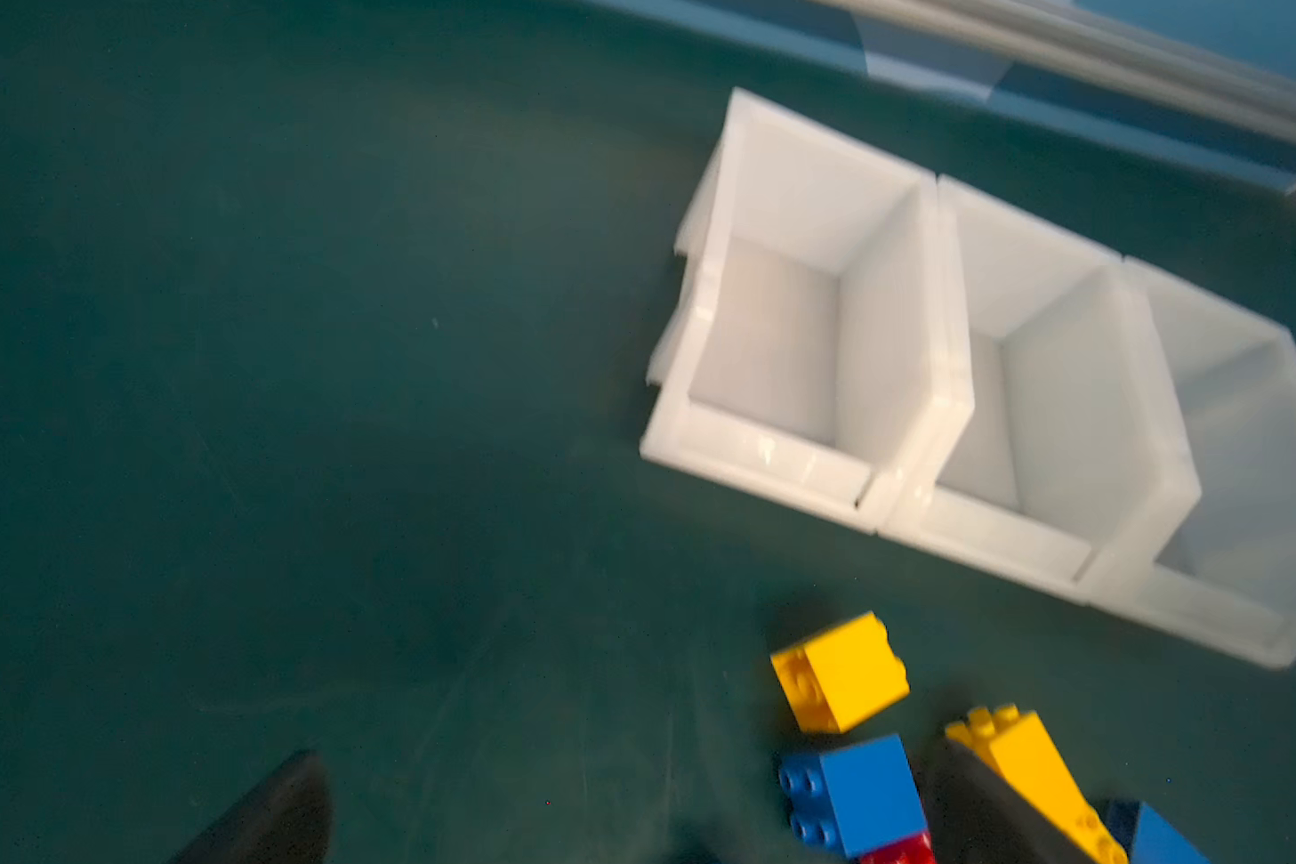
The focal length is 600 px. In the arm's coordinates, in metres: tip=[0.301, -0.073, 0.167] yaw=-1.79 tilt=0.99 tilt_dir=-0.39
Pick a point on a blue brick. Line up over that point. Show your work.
Blue brick: pixel (852, 792)
Going straight down, the gripper lands at: (521, 737)
Gap right in the image ≈ 0.122 m
Gap up in the image ≈ -0.017 m
Image right, in the arm's axes = (cos(yaw), sin(yaw)) = (cos(-1.79), sin(-1.79)) = (-0.217, -0.976)
Image up, in the arm's axes = (-sin(yaw), cos(yaw)) = (0.976, -0.217)
Move = gap right × image right + gap up × image up = 0.122 × (-0.217, -0.976) + (-0.017) × (0.976, -0.217) = (-0.043, -0.115) m
New position = tip + move = (0.301, -0.073) + (-0.043, -0.115) = (0.258, -0.188) m
Distance to move = √((-0.043)² + (-0.115)²) = 0.123 m
Lined up already (within 0.02 m)? 0.123 ≥ 0.02, so no
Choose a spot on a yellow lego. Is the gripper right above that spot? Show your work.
Yellow lego: pixel (841, 670)
Going straight down, the gripper lands at: (521, 737)
Gap right in the image ≈ 0.125 m
Gap up in the image ≈ 0.023 m
Image right, in the arm's axes = (cos(yaw), sin(yaw)) = (cos(-1.79), sin(-1.79)) = (-0.217, -0.976)
Image up, in the arm's axes = (-sin(yaw), cos(yaw)) = (0.976, -0.217)
Move = gap right × image right + gap up × image up = 0.125 × (-0.217, -0.976) + 0.023 × (0.976, -0.217) = (-0.005, -0.127) m
New position = tip + move = (0.301, -0.073) + (-0.005, -0.127) = (0.296, -0.200) m
Distance to move = √((-0.005)² + (-0.127)²) = 0.127 m
Lined up (within 0.02 m)? 0.127 ≥ 0.02, so no
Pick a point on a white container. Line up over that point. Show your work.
White container: pixel (810, 355)
Going straight down, the gripper lands at: (521, 737)
Gap right in the image ≈ 0.153 m
Gap up in the image ≈ 0.185 m
Image right, in the arm's axes = (cos(yaw), sin(yaw)) = (cos(-1.79), sin(-1.79)) = (-0.217, -0.976)
Image up, in the arm's axes = (-sin(yaw), cos(yaw)) = (0.976, -0.217)
Move = gap right × image right + gap up × image up = 0.153 × (-0.217, -0.976) + 0.185 × (0.976, -0.217) = (0.147, -0.189) m
New position = tip + move = (0.301, -0.073) + (0.147, -0.189) = (0.448, -0.262) m
Distance to move = √(0.147² + (-0.189)²) = 0.239 m
Lined up already (within 0.02 m)? 0.239 ≥ 0.02, so no
